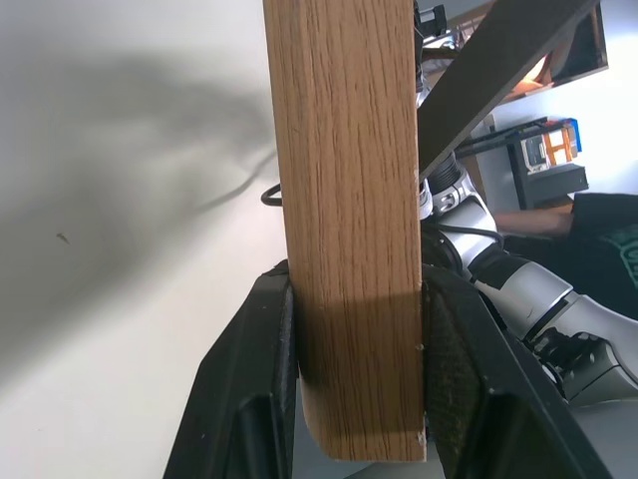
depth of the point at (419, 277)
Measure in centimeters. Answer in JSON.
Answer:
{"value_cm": 7.8}
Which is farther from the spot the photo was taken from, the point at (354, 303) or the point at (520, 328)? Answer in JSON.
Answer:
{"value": "point at (520, 328)"}
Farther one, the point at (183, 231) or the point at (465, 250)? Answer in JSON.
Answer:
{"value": "point at (465, 250)"}
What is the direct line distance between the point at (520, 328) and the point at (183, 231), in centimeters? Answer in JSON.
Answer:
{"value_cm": 27.9}
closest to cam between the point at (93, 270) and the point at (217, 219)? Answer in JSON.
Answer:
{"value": "point at (93, 270)"}
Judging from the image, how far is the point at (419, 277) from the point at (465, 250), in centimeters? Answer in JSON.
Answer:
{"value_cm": 31.6}
